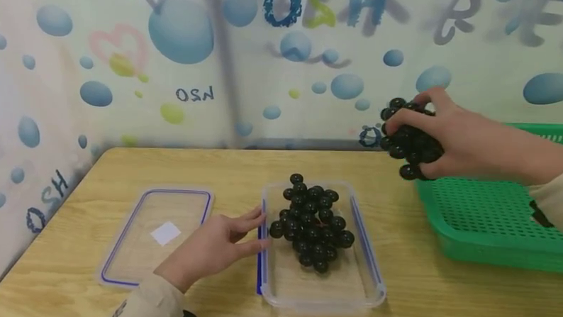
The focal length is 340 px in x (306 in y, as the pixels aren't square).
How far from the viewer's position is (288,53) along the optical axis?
1.994 ft

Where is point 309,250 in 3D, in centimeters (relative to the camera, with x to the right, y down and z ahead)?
(3.7, 14.0, 49.4)

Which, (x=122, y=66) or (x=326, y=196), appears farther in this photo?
(x=122, y=66)

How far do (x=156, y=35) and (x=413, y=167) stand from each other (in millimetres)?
473

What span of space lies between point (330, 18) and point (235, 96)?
23.8 cm

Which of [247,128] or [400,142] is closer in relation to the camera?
[400,142]

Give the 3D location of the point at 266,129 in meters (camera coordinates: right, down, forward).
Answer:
(-0.032, -0.070, 0.729)

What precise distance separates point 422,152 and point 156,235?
42.6 cm

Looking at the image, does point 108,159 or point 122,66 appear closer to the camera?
point 122,66

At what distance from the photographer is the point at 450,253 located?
0.518m

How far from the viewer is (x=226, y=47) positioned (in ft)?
1.892

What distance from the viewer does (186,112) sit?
0.682m

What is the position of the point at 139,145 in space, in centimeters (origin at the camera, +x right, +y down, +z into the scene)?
(-33.5, -3.3, 76.1)

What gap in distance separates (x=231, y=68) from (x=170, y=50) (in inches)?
4.67

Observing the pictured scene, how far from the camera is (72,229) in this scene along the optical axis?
1.877 ft

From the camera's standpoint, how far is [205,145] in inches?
29.62

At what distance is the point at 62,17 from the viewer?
1.747 ft

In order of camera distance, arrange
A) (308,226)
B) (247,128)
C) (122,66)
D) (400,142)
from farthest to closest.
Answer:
(247,128), (122,66), (308,226), (400,142)

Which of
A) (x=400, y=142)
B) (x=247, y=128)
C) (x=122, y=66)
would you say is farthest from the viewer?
(x=247, y=128)

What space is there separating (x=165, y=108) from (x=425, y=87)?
0.504 metres

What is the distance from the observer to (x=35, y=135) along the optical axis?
1.819 ft

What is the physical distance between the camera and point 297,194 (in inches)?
21.06

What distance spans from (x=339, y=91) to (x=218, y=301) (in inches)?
17.53
